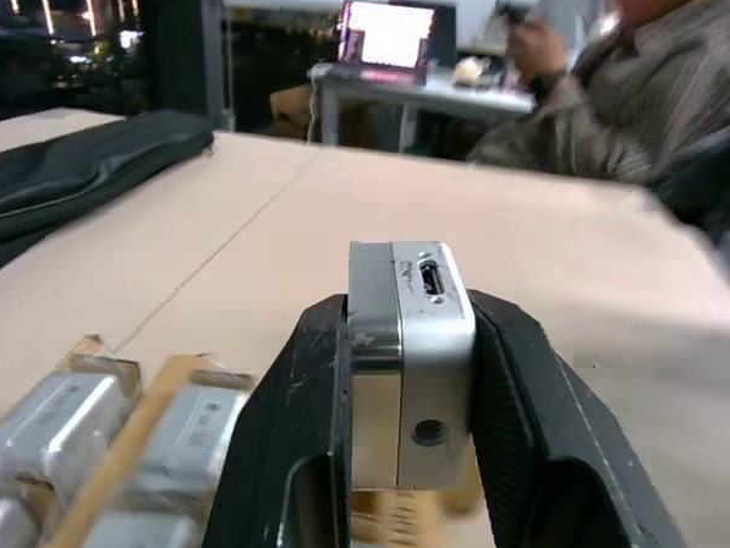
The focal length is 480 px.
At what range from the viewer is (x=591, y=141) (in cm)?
77.6

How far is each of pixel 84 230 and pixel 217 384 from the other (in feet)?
0.85

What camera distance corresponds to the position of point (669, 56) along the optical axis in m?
0.74

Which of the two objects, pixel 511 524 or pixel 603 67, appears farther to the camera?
pixel 603 67

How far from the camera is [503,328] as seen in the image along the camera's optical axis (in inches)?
3.00

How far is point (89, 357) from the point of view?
0.567ft

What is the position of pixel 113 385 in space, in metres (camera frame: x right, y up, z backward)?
(-0.088, -0.039, -0.166)

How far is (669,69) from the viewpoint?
734 millimetres

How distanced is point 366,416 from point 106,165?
0.39 metres

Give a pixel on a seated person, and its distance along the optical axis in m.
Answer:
(652, 87), 0.742 m

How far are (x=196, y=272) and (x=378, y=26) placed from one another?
126.3cm

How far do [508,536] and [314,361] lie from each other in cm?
3.7

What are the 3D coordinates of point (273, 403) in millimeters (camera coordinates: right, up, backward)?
(-12, -17, -64)

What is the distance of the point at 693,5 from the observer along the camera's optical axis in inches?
29.95

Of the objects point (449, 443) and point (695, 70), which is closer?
point (449, 443)

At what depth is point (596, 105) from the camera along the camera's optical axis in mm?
821

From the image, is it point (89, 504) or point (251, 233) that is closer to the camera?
point (89, 504)

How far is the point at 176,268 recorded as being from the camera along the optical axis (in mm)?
324
